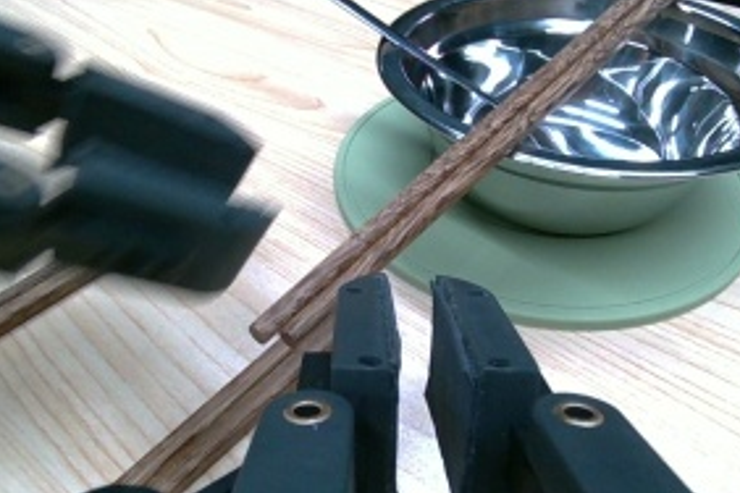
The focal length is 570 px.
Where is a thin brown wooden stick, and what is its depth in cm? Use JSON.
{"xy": [436, 190], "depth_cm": 13.4}
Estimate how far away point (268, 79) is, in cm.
28.9
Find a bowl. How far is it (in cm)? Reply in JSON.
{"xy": [699, 103], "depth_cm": 20.4}
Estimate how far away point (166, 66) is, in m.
0.30
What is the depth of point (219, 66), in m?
0.30
